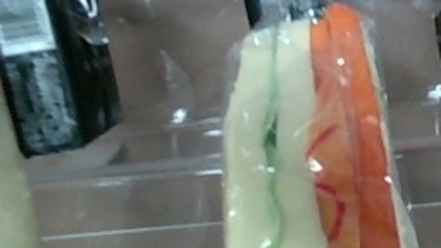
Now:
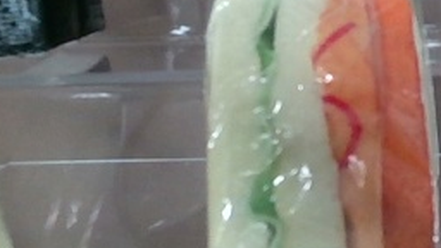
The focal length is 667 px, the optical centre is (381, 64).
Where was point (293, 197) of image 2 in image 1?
out of view
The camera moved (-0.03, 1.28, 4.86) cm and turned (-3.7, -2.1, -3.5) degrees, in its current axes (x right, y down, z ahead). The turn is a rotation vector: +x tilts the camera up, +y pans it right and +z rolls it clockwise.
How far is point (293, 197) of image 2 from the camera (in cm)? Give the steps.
Match in image 1: out of view, so can't triangulate
Depth by eye ≈ 13.1 cm
